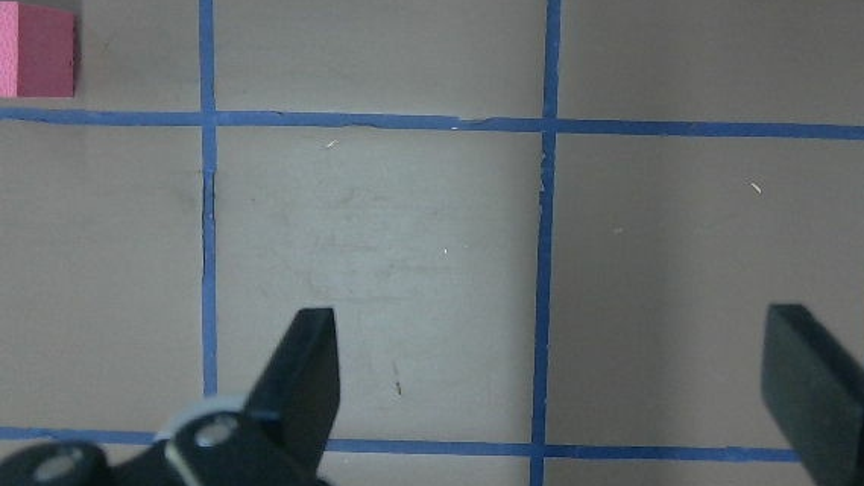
How far am I from the pinkish-red block, measured at the fingertips, in millimeters? Leave out the unit.
Answer:
446
